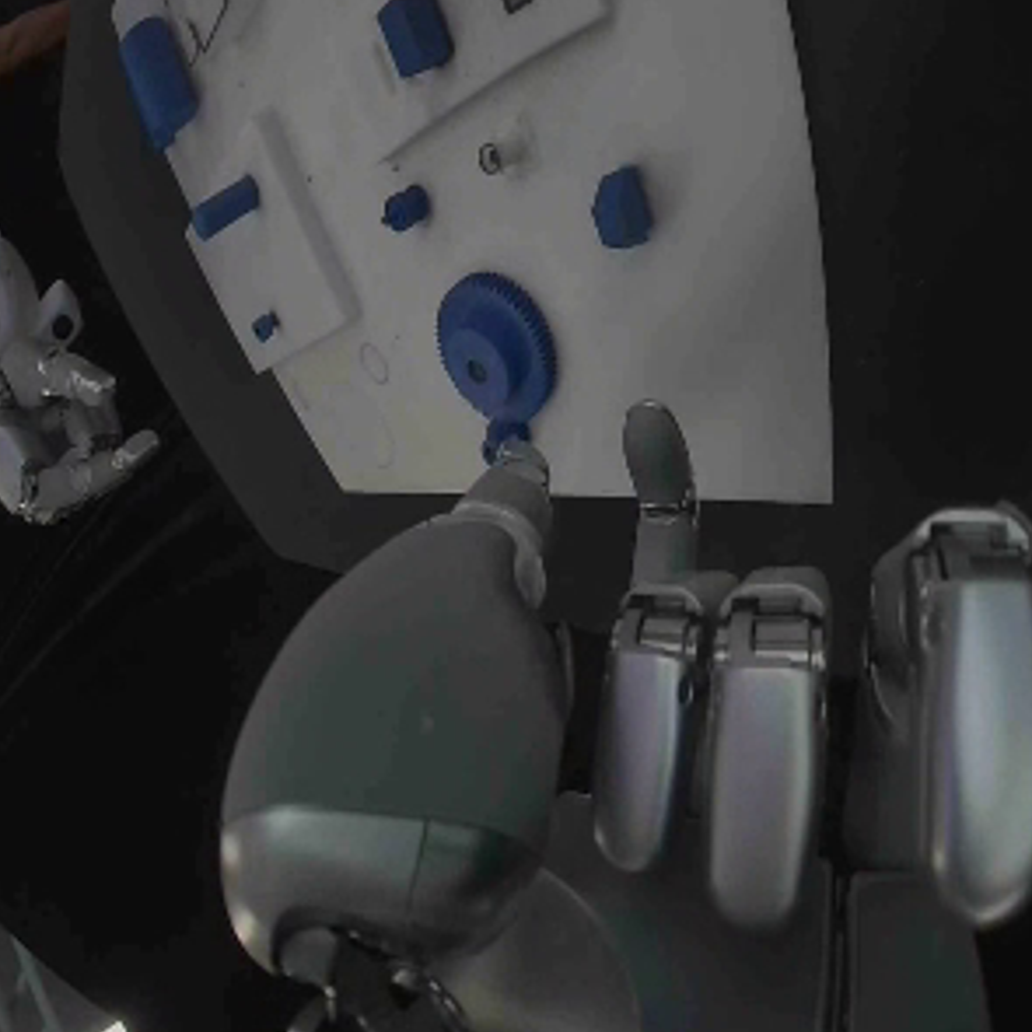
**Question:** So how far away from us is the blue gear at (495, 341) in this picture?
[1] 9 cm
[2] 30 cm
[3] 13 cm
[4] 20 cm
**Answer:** [4] 20 cm

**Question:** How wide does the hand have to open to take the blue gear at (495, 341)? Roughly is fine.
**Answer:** 6 cm

